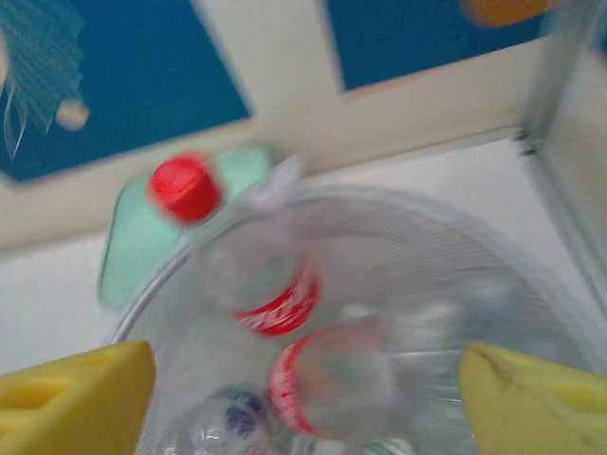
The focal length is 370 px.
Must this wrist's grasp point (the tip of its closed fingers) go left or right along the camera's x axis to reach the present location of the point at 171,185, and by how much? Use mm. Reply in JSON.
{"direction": "left", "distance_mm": 58}

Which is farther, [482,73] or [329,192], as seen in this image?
[482,73]

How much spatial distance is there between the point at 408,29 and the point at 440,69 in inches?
3.12

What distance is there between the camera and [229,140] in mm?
555

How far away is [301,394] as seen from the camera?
22.1cm

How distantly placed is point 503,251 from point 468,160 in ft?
1.22

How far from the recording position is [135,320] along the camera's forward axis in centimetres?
22.8

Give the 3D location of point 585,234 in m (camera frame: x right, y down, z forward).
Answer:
(0.369, 0.009, 0.479)

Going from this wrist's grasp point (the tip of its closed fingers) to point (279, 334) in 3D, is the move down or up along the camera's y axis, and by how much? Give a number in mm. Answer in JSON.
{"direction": "down", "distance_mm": 32}

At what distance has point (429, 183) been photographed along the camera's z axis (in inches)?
21.35

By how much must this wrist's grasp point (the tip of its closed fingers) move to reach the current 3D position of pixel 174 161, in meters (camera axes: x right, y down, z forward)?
(-0.058, -0.063, 0.071)

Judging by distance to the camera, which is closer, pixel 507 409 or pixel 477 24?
pixel 507 409

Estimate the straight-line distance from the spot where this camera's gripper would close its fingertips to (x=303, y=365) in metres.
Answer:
0.14

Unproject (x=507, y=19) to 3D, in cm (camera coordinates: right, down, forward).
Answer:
(23.9, -24.2, 42.8)

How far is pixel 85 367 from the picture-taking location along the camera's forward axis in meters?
0.08

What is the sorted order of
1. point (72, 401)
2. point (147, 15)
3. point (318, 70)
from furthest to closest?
point (318, 70)
point (147, 15)
point (72, 401)

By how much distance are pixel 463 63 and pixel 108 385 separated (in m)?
0.53

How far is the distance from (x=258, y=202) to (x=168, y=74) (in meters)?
0.31

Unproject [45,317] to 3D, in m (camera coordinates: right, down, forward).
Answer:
(-0.428, 0.149, 0.615)

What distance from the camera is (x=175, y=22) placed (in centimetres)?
40.1

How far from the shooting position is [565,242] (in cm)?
45.4

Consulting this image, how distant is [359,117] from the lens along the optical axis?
0.54 metres

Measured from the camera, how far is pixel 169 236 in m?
0.51

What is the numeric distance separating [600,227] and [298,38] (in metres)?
0.45

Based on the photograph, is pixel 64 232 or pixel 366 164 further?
pixel 64 232

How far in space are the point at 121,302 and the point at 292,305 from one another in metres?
0.34

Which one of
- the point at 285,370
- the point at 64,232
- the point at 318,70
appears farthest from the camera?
the point at 64,232
